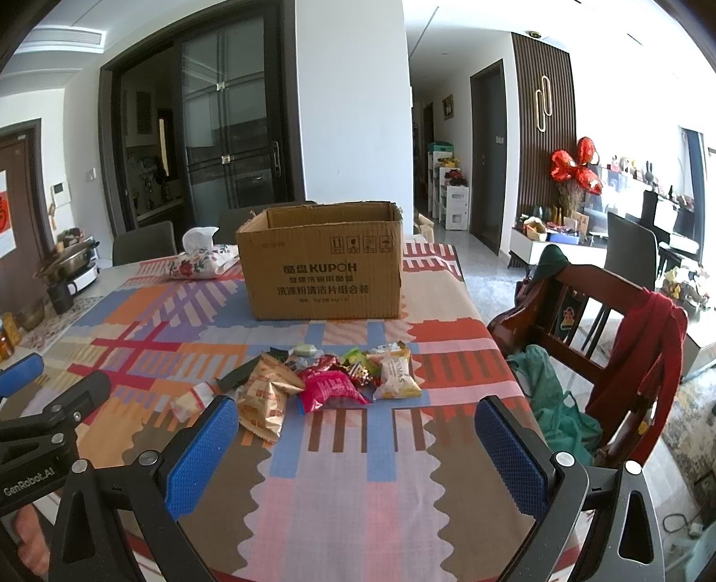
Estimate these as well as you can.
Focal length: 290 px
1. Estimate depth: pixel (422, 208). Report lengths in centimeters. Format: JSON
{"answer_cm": 425.8}
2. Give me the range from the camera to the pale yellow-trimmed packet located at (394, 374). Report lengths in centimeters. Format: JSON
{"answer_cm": 28.0}
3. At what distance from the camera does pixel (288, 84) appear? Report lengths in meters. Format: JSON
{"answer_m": 1.214}
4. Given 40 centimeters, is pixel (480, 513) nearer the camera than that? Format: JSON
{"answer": true}
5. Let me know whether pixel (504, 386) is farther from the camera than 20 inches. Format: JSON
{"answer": false}
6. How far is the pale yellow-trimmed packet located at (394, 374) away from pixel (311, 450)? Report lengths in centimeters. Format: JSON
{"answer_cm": 11.2}
